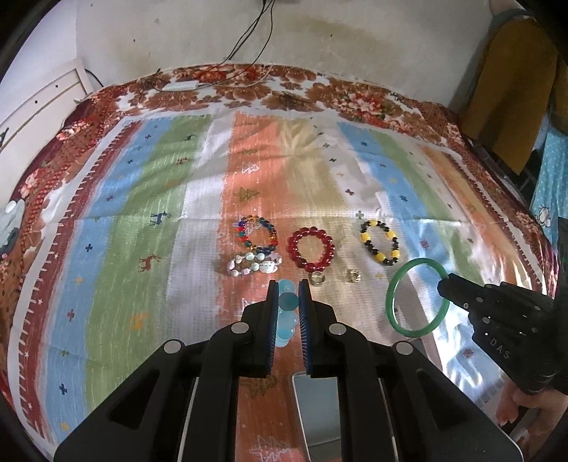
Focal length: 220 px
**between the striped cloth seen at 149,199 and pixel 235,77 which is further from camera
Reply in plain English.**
For the striped cloth seen at 149,199 versus pixel 235,77, the deeper object is pixel 235,77.

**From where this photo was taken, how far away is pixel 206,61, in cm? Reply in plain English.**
Pixel 206,61 sits 67.6 cm from the camera.

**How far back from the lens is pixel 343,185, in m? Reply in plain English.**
Pixel 343,185 sits 0.412 m from the camera.

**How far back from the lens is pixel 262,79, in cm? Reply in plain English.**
Pixel 262,79 sits 70.8 cm from the camera.

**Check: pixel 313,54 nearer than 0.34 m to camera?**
no

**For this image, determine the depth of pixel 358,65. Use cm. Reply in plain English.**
The estimated depth of pixel 358,65 from the camera is 76.2 cm.

